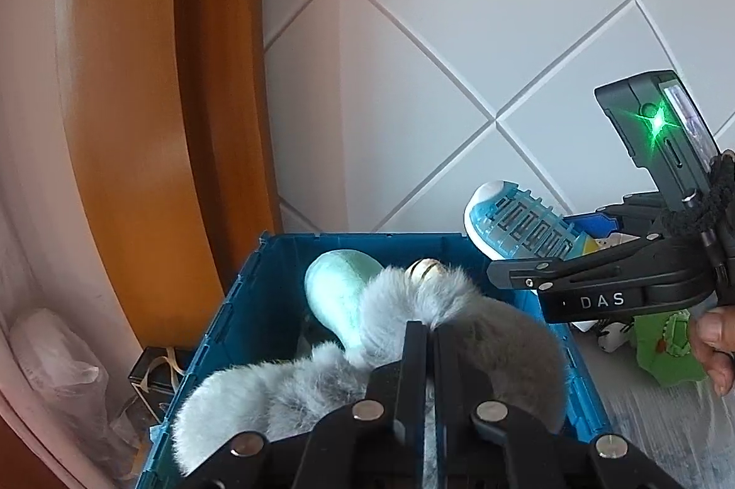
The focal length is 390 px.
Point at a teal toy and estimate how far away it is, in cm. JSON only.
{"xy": [339, 295], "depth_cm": 41.7}
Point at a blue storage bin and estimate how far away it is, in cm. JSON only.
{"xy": [226, 332], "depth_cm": 38.5}
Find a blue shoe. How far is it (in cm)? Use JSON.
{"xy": [515, 232], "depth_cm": 24.5}
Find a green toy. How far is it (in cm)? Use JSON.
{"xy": [666, 351], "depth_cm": 63.1}
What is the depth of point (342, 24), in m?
0.598
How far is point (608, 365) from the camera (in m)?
0.710
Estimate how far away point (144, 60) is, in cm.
44.3
